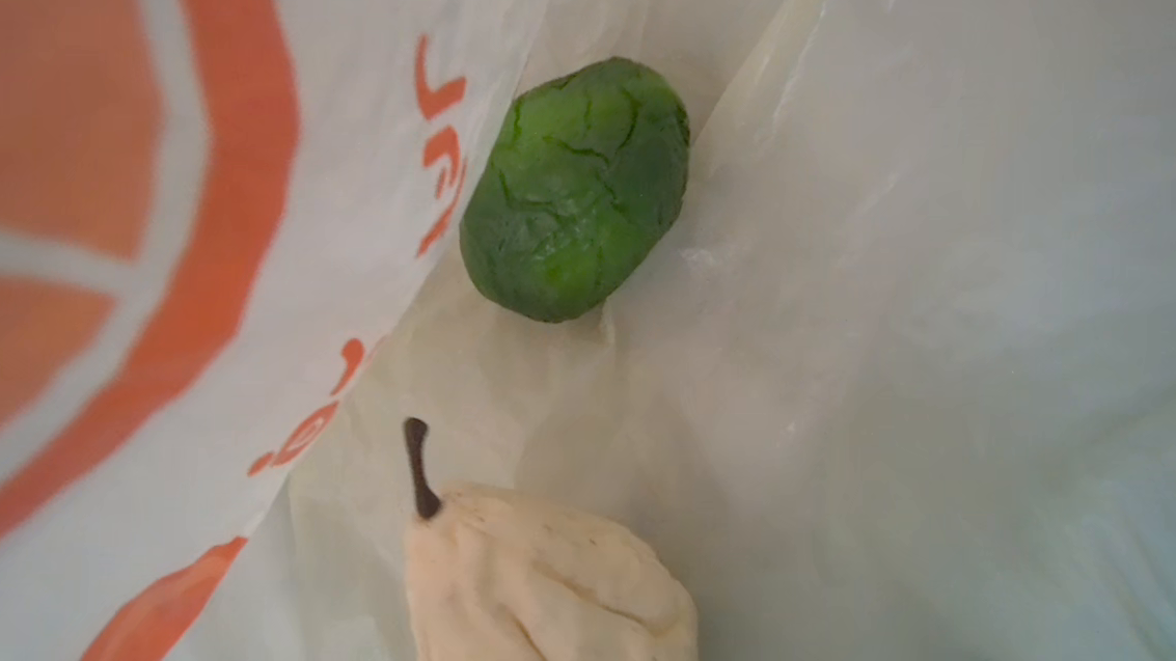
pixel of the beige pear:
(549, 654)
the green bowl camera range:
Not in the image
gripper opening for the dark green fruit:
58 millimeters
